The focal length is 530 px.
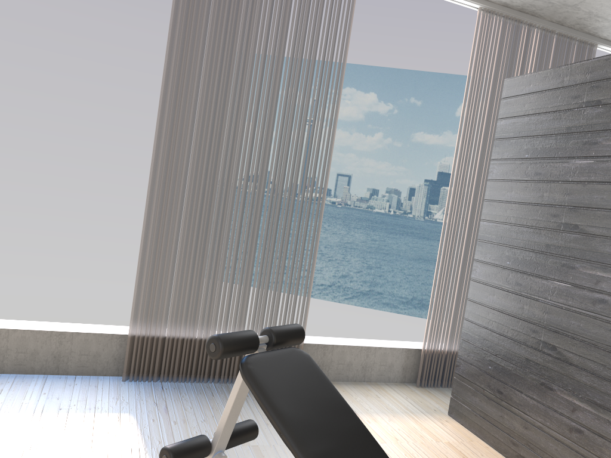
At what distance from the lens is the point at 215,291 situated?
129 inches

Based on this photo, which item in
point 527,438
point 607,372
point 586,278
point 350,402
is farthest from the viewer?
point 350,402

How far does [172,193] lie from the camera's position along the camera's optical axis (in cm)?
314

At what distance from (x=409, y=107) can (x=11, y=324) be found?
101 feet

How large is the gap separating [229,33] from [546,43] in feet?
7.75

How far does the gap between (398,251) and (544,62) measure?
28.7 metres

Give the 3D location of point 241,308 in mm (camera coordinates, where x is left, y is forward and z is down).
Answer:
(404, 3330, 498)

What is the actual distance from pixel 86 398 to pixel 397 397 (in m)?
1.95

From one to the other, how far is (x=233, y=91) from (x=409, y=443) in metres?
2.25

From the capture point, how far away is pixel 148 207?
3.08 m

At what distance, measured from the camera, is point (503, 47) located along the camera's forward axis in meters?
3.78

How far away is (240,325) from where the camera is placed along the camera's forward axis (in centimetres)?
338

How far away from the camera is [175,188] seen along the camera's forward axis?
3121 millimetres

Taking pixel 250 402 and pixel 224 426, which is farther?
pixel 250 402

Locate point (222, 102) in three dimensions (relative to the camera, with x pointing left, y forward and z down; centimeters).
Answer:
(49, 316, -75)

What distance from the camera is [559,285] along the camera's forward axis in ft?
8.80

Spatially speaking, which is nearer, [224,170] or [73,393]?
[73,393]

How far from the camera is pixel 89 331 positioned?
10.3ft

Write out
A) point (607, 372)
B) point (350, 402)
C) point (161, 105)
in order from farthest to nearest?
point (350, 402) → point (161, 105) → point (607, 372)

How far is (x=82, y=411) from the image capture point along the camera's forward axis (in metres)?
2.68

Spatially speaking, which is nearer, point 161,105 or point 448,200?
point 161,105

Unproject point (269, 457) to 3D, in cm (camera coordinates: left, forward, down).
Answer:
(17, 250, 108)

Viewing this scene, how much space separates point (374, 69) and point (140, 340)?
3124 centimetres
